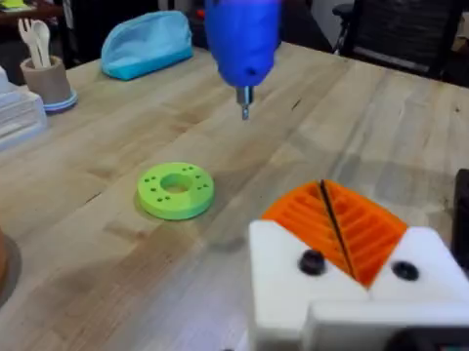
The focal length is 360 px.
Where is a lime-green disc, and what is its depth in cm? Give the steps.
Pixel: (174, 185)
Edges: (138, 191), (213, 191)
Size in pixels = 213 - 138 = 75 px
Real size: about 8.5 cm
Depth = focal length * real size / size in pixels = 360 * 8.5 / 75 = 40.8 cm
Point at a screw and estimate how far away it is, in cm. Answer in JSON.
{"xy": [311, 263], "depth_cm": 11.1}
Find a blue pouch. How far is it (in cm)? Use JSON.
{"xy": [147, 45], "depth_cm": 69.1}
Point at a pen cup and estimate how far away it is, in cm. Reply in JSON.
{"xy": [46, 79], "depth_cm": 52.6}
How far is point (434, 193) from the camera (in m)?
0.478
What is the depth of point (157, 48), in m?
0.707
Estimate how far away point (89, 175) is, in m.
0.445
